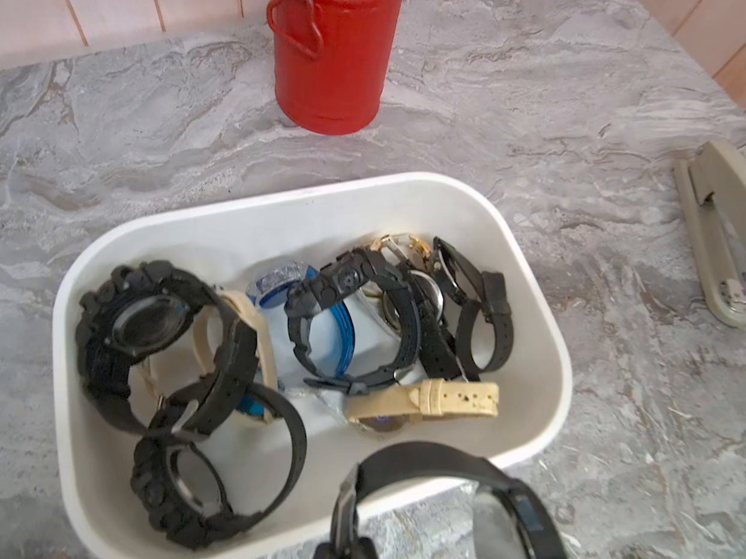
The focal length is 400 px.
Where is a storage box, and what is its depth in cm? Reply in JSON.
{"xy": [309, 223], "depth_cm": 24.3}
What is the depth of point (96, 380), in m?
0.185
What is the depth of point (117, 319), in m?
0.187
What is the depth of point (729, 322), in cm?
31.2
